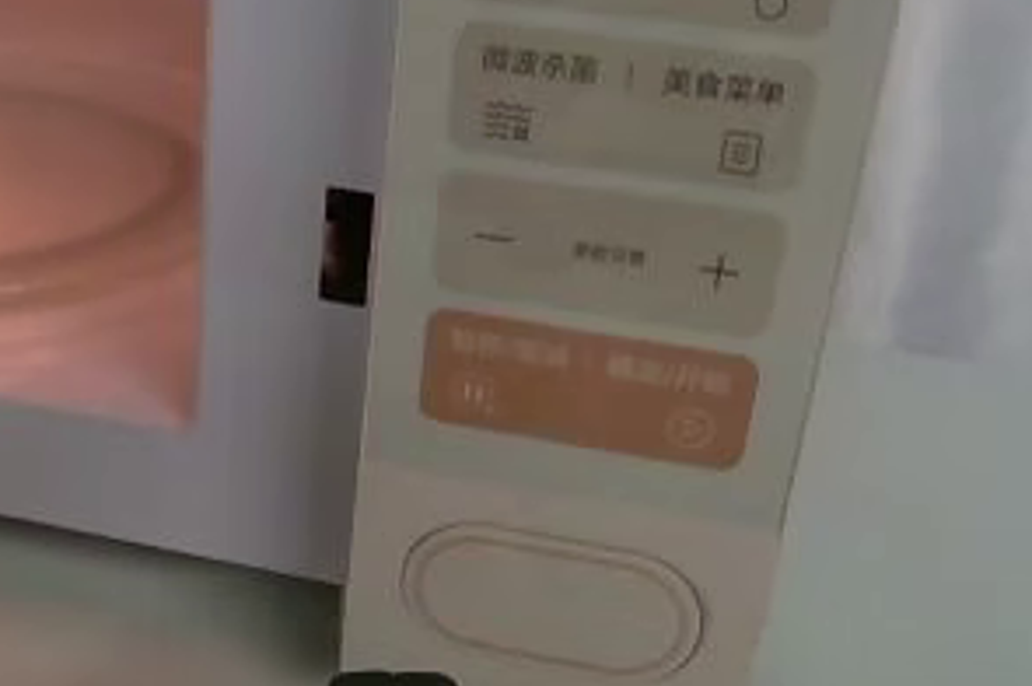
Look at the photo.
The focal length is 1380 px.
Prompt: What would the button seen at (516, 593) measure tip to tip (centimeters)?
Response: 5.7 cm

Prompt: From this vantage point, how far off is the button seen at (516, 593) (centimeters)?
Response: 26.3 cm

